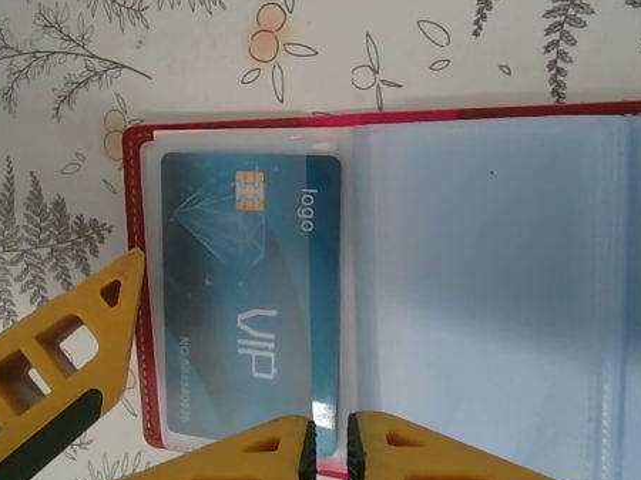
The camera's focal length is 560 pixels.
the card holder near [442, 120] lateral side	right
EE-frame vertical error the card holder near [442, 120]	0.035m up
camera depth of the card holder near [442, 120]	0.143m
